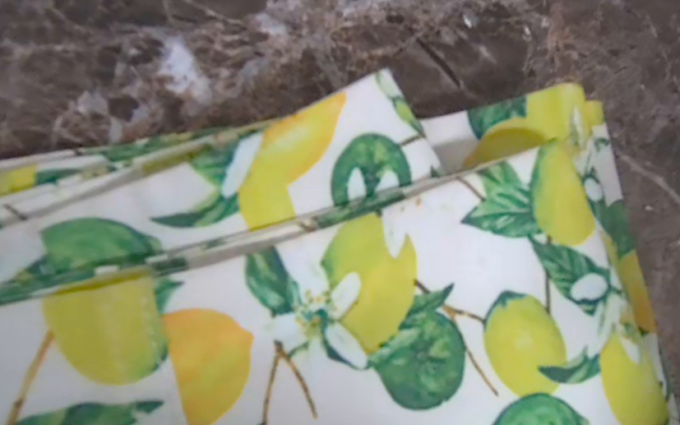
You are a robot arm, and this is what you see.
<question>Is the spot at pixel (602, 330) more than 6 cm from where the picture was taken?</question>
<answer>Yep</answer>
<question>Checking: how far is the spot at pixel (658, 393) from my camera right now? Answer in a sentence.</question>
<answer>Its depth is about 12.2 cm.</answer>
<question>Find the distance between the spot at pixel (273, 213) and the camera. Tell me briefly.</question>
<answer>About 10.7 cm.</answer>
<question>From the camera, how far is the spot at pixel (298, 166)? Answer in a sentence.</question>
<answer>It's roughly 10.9 cm from the lens.</answer>
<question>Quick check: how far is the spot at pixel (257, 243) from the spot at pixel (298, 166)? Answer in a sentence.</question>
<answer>That's roughly 1.6 cm.</answer>
